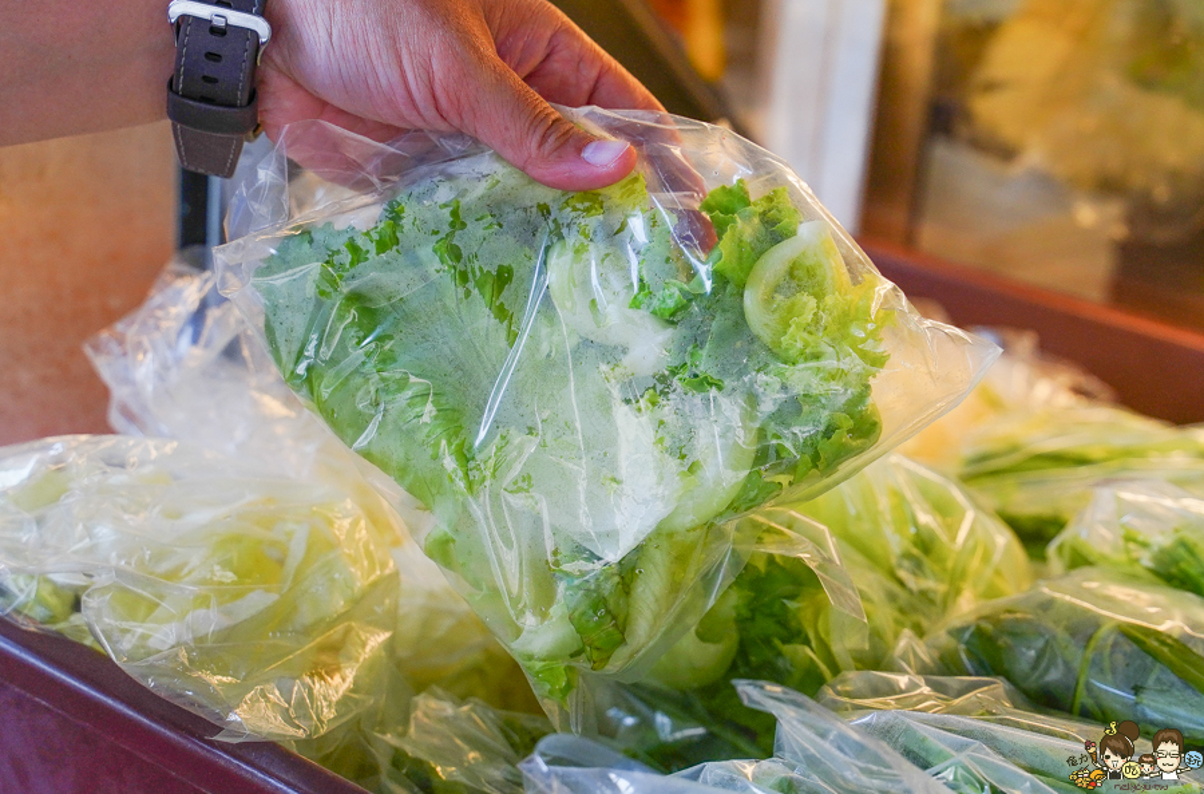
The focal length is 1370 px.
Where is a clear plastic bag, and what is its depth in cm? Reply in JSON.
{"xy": [585, 366], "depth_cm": 41.4}
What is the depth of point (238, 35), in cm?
48.7
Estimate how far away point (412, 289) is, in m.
0.435
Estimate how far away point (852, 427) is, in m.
0.405
